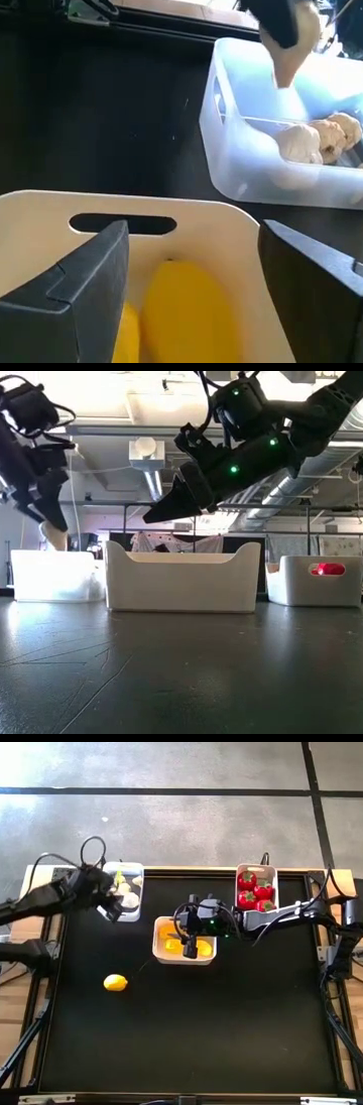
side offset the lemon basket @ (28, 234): Left by 82 mm
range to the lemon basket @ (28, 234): 174 mm
